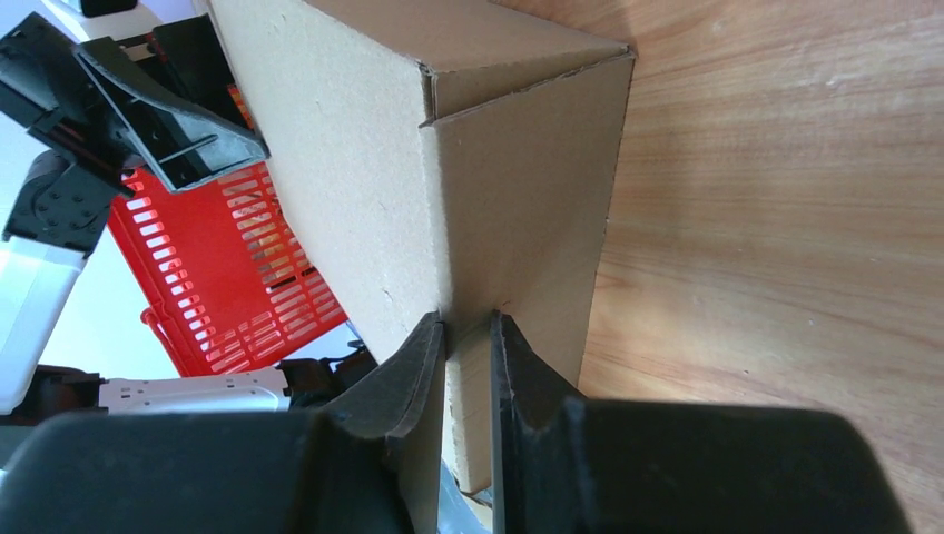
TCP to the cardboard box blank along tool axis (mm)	6
